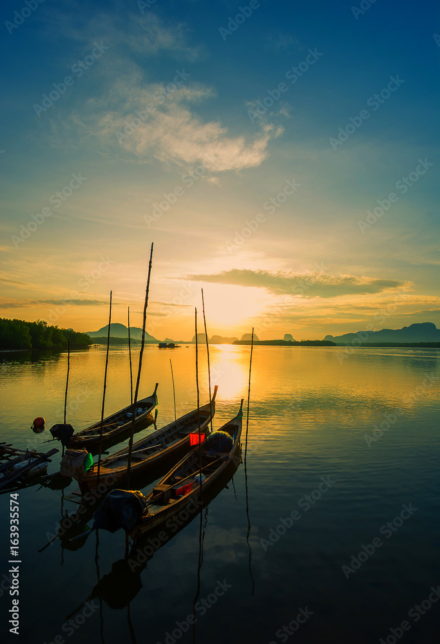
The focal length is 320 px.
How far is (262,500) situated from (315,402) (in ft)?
81.4

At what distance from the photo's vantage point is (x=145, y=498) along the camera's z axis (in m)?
12.5

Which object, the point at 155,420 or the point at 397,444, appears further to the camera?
the point at 155,420

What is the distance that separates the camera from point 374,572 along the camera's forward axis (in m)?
10.4

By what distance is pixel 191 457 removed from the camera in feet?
56.8

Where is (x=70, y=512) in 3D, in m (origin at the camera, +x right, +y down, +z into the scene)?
(-6.46, 8.22, 13.89)

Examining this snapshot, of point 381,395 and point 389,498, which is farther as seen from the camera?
point 381,395

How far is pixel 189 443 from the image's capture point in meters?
21.2

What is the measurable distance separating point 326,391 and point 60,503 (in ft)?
124

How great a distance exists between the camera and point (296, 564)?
10.7 metres

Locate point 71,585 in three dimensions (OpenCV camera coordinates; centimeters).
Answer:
(-452, 804, 980)

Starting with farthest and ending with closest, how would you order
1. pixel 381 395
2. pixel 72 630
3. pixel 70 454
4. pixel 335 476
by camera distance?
pixel 381 395
pixel 335 476
pixel 70 454
pixel 72 630

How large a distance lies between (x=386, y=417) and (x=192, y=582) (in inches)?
1057

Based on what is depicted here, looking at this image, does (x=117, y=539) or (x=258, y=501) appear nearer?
(x=117, y=539)

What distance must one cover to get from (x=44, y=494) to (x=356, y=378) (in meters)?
55.4

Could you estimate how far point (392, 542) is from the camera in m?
12.0

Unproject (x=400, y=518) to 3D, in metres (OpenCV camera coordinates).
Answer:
(7.57, 8.26, 13.50)

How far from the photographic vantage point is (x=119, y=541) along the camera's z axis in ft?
39.5

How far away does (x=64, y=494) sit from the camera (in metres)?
15.5

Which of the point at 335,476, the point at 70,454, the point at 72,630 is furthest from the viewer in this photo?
the point at 335,476

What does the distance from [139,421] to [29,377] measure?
3235 cm

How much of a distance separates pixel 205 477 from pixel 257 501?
105 inches

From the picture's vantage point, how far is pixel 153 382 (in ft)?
183
